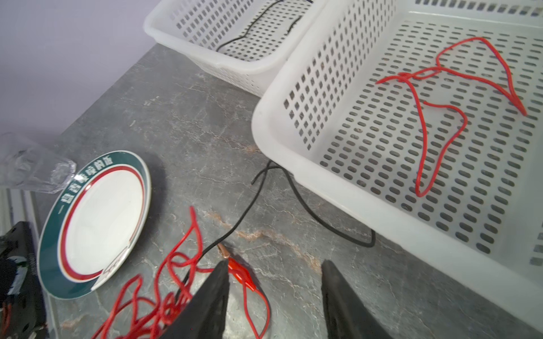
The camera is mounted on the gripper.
Question: Pixel (x=433, y=17): more than 20 cm from the lens or not?
Answer: Yes.

Question: What's the distance from my viewpoint to the red clip near (x=242, y=270)?
Answer: 21.8 cm.

Question: What depth does the camera see pixel (x=103, y=126) at?
Answer: 40.6 cm.

Question: camera to pixel (x=392, y=86) distance pls
Answer: 24.9 cm.

Question: What's the distance to pixel (x=458, y=176) from the camera position?
Answer: 19.3 cm.

Question: How far apart are the red clip near (x=242, y=270) and pixel (x=433, y=17) in real space, point to point?
Answer: 41.0 cm.

Question: Between pixel (x=247, y=206) and pixel (x=52, y=42), which is at greater depth?
Answer: Pixel (x=52, y=42).

Question: Guess how far pixel (x=168, y=310) is from the lens.
Answer: 22.7 cm.

